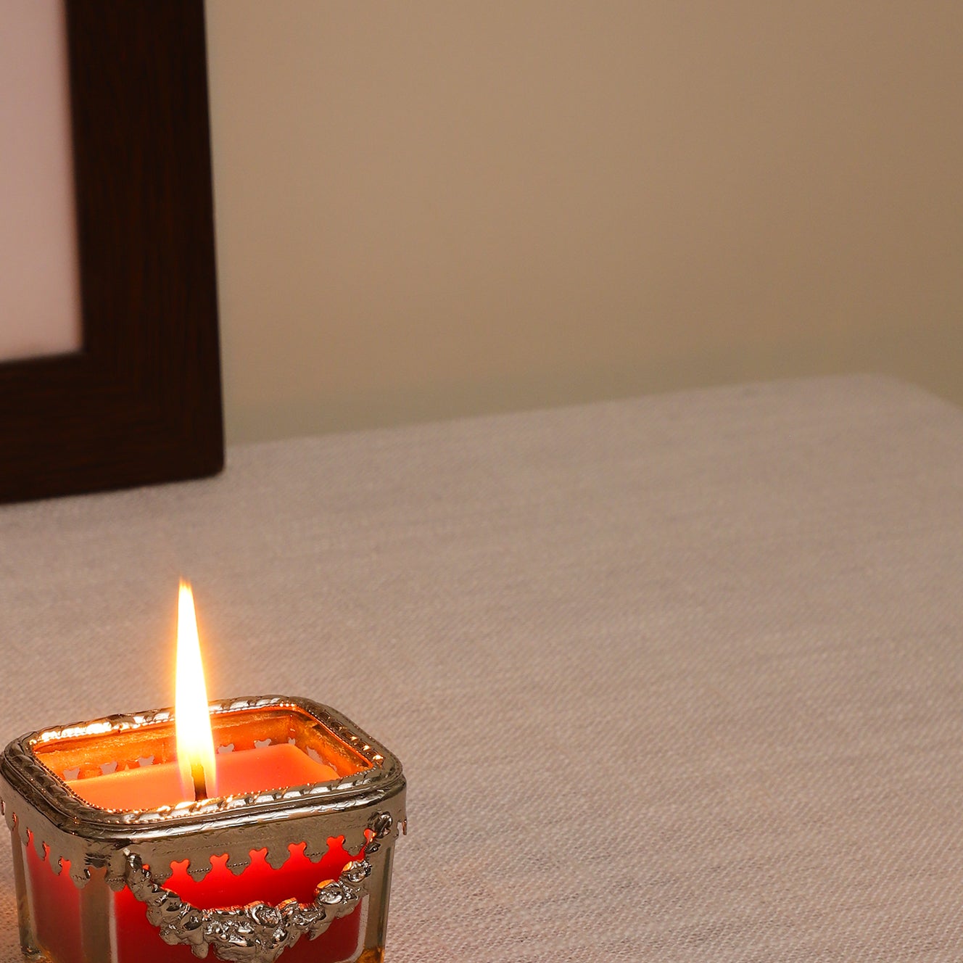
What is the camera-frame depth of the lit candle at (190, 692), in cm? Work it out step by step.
Opposite edges: (180, 585), (333, 779)
Actual span parallel to the image plane ~ 4.9 cm
Span in the image = sqrt((333 - 180)**2 + (779 - 585)**2) = 247 px
Focal length ~ 5260 px
Distance from the camera = focal length * actual span / span in the image = 5260 * 4.9 / 247 = 104.3 cm
